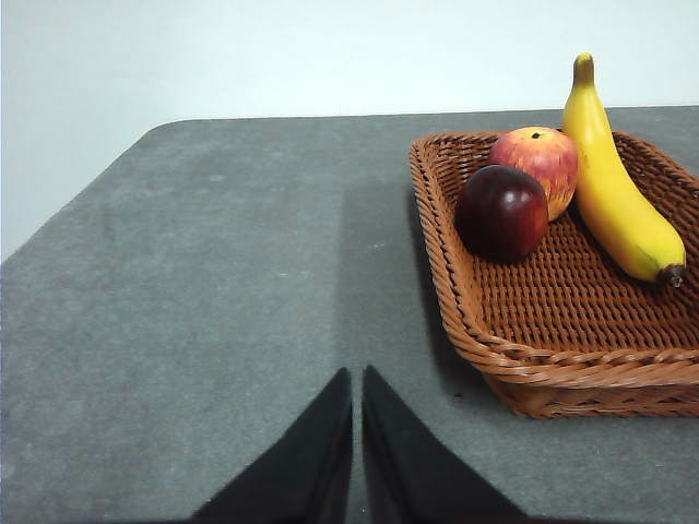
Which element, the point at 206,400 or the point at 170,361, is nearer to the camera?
the point at 206,400

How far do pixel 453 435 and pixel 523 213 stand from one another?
15.4cm

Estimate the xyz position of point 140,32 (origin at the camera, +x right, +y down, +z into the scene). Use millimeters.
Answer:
(-287, -305, 659)

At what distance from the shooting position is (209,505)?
0.231 ft

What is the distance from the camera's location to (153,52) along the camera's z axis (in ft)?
2.204

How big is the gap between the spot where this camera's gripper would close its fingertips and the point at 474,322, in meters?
0.109

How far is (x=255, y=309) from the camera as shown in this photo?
33.4 centimetres

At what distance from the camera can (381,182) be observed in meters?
0.503

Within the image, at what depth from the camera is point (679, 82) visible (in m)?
0.694

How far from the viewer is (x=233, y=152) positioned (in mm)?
599

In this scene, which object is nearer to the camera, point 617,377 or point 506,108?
point 617,377

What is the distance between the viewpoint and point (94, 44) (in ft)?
2.185

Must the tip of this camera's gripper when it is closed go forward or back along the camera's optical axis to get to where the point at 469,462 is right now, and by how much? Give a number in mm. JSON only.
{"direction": "forward", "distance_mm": 109}

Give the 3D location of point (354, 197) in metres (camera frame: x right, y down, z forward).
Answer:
(-0.003, -0.063, 0.477)

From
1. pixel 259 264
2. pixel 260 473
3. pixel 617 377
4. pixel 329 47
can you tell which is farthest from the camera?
pixel 329 47

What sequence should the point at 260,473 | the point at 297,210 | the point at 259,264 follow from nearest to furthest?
the point at 260,473 → the point at 259,264 → the point at 297,210

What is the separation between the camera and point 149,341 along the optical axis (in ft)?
1.016

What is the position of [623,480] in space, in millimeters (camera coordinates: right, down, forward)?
(119, 98, 223)

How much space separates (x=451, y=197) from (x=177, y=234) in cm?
23.7

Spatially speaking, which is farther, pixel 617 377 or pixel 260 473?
pixel 617 377

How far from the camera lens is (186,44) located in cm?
66.6

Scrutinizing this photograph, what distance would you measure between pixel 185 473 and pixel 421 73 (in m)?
0.603

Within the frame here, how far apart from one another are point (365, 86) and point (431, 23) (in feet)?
0.386

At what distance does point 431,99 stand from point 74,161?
1.760 ft

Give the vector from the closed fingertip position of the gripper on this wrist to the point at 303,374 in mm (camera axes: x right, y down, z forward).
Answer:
(-32, 34, 159)

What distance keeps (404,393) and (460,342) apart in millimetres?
65

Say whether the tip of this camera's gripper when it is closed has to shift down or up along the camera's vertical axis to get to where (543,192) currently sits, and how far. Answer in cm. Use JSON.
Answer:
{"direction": "up", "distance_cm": 7.7}
